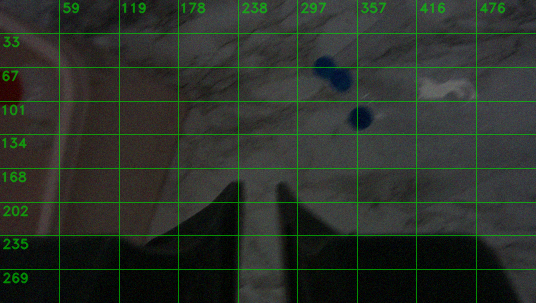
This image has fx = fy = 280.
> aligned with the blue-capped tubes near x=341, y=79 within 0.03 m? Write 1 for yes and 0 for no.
0
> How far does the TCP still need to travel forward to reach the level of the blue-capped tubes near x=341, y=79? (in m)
Around 0.054 m to go.
